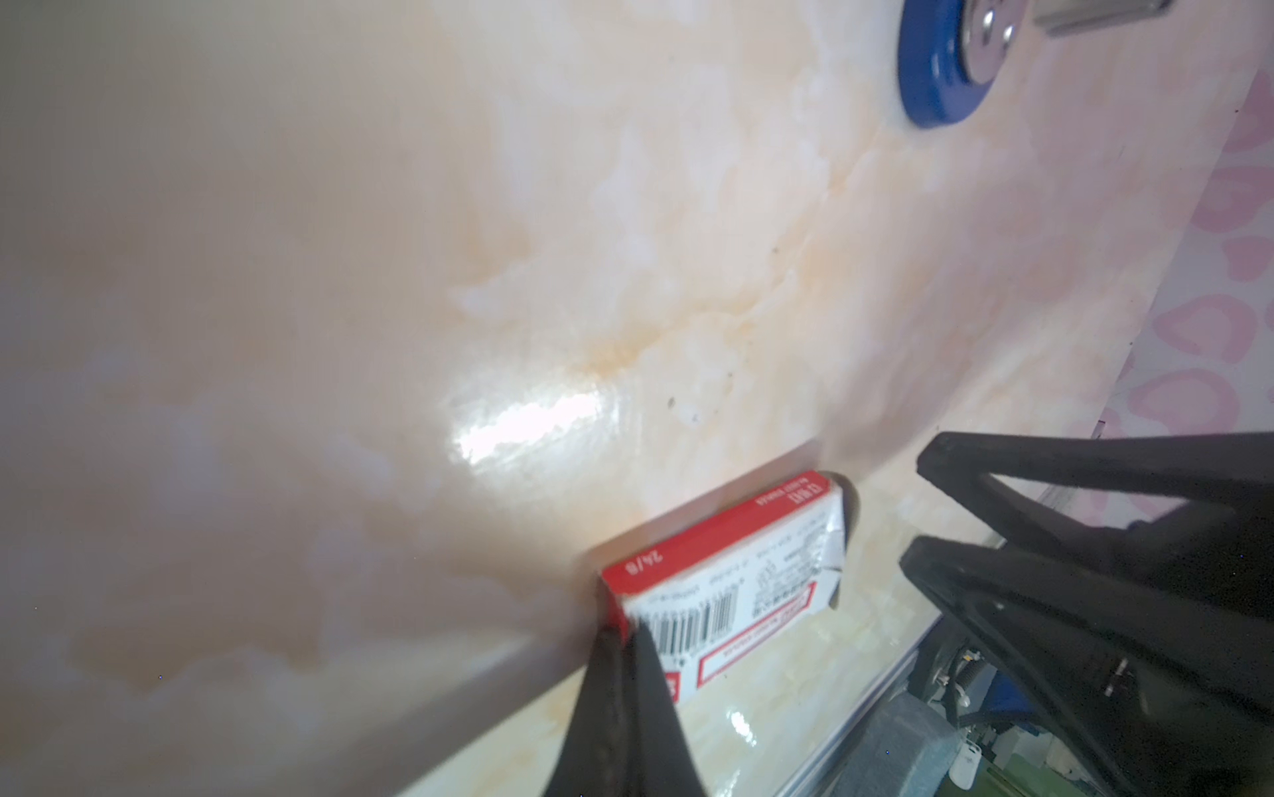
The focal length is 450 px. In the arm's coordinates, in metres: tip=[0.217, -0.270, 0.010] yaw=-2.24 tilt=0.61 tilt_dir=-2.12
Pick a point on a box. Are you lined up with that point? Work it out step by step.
Box: pixel (732, 579)
Where the gripper would land if it went straight down: (602, 636)
Error right in the picture ≈ 0.027 m
Error up in the picture ≈ 0.010 m
Picture right, in the arm's axes = (cos(yaw), sin(yaw)) = (cos(-2.24), sin(-2.24)) = (-0.620, -0.784)
Picture up, in the arm's axes = (-sin(yaw), cos(yaw)) = (0.784, -0.620)
Move = error right * picture right + error up * picture up = 0.027 * (-0.620, -0.784) + 0.010 * (0.784, -0.620) = (-0.009, -0.027) m
Goal = tip + move = (0.217, -0.270) + (-0.009, -0.027) = (0.208, -0.297) m
Distance to move = sqrt((-0.009)^2 + (-0.027)^2) = 0.028 m
Lined up (within 0.02 m)? 0.028 >= 0.02, so no
